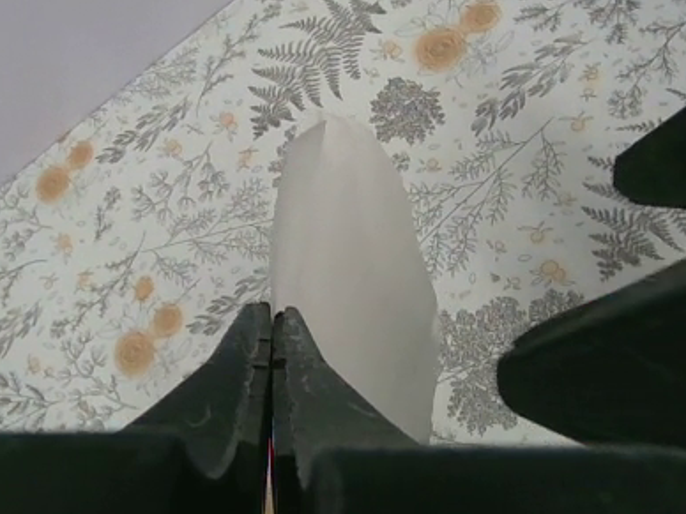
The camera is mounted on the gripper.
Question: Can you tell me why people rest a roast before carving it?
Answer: To keep it juicy

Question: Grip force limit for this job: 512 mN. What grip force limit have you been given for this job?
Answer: My grip force limit for this job is 512 mN.

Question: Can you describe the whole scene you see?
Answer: A pale, thin object with a rounded, slightly folded top lies on a white surface printed with grey ferns, leafy sprigs and orange-tan round shapes. Dark gripper parts fill the bottom of the view, and more dark shapes reach in from the right. A plain, pale greyish-purple area shows in the upper left corner.

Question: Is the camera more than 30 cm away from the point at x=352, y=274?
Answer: No.

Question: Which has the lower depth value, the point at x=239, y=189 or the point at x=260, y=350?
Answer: point at x=260, y=350

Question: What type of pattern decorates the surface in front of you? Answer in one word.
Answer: Botanical

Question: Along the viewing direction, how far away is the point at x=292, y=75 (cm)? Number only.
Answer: 60.0

